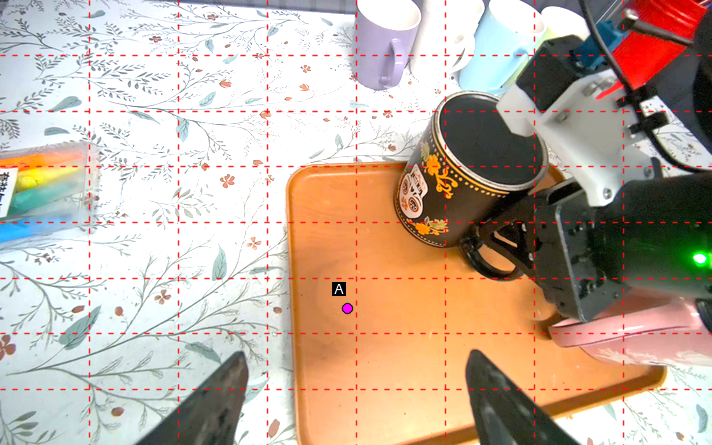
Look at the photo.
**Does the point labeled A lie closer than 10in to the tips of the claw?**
Yes.

